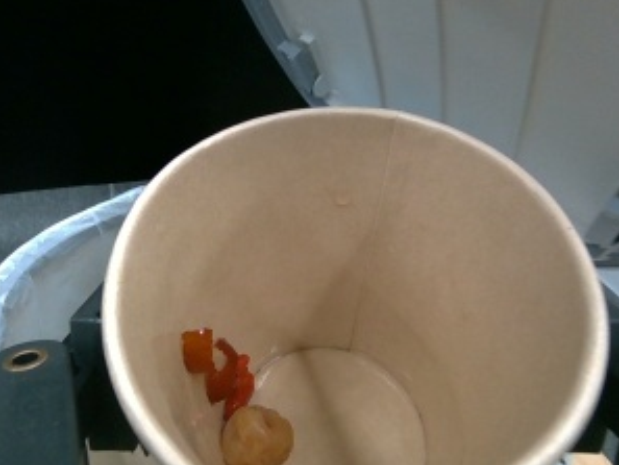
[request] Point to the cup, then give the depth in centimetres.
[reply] 430,245, 11.2 cm
